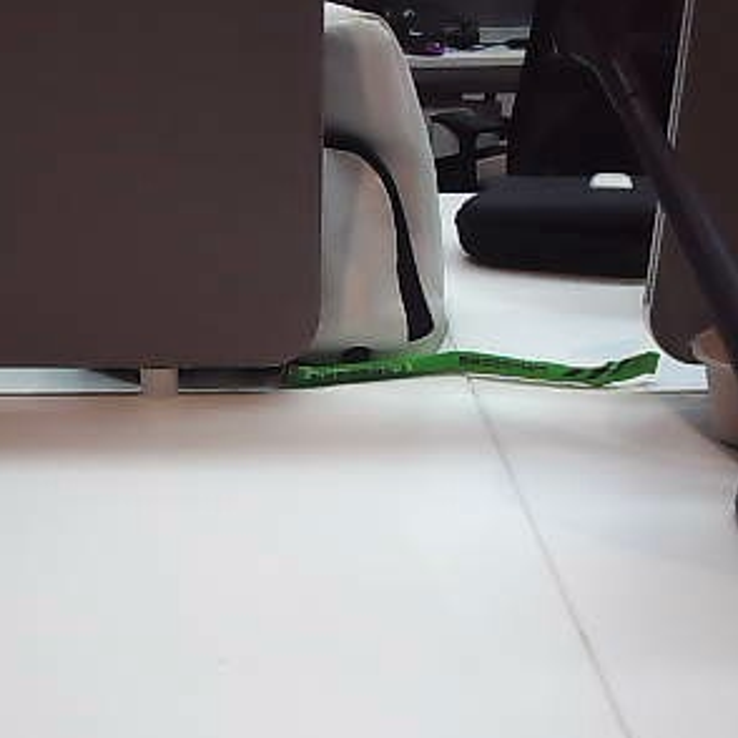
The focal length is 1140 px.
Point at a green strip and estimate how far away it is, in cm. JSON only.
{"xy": [445, 360], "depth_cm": 76.4}
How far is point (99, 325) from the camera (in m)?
0.70
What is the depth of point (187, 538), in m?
0.54
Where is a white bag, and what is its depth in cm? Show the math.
Location: (377, 176)
Endpoints: (377, 355), (391, 31)
Span in the image = √((391 - 377)² + (355 - 31)²) = 324 px
True span ≈ 20.1 cm
Distance = focal length · true span / span in the image = 1140 · 20.1 / 324 = 70.7 cm
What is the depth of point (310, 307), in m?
0.69
